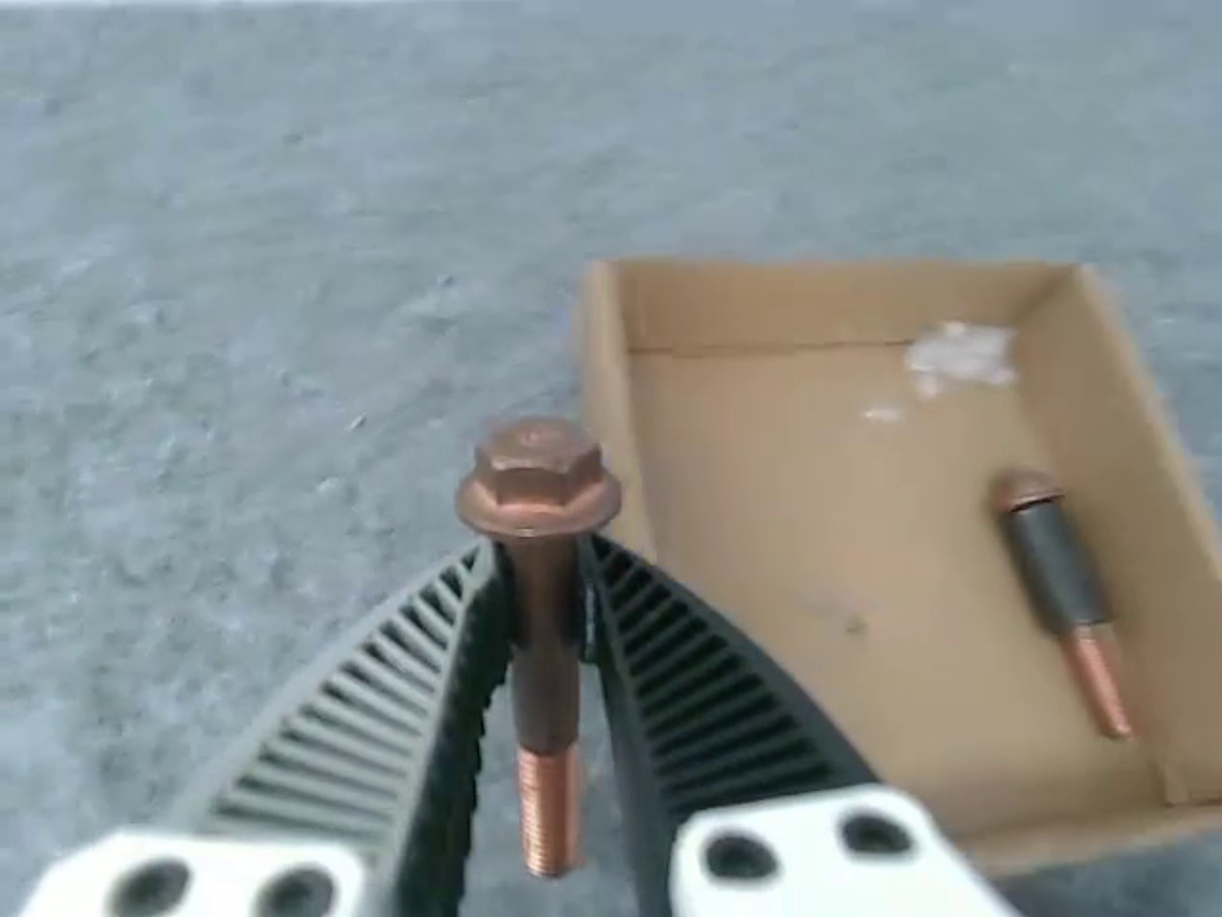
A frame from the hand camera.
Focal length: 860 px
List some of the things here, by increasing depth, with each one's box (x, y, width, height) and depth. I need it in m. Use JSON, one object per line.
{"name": "cardboard box", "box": [582, 260, 640, 613], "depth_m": 0.258}
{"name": "clear plastic scrap", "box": [905, 321, 113, 78], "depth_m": 0.276}

